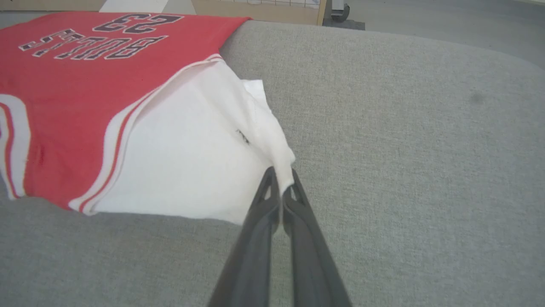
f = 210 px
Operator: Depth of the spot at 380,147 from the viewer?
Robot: Around 19.1 cm.
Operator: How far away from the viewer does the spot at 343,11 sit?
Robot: 68.9 cm, roughly.
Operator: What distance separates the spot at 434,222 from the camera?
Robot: 16.7 cm.
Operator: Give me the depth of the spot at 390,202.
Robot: Estimated at 17.3 cm.
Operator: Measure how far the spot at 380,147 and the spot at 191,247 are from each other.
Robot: I'd say 18.4 cm.
